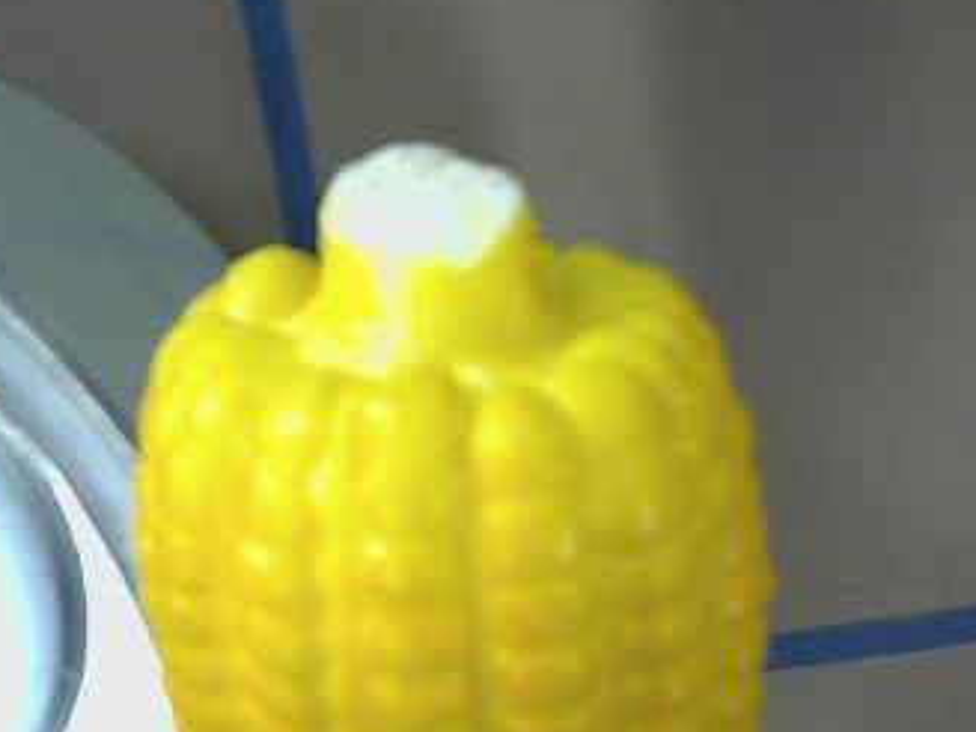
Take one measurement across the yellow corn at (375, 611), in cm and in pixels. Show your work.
Physical span ≈ 4.9 cm
Edges: (150, 611), (763, 611)
Span in the image = 763 - 150 = 613 px
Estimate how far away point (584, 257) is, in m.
0.110
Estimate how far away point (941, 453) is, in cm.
32.8
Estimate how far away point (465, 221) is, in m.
0.101
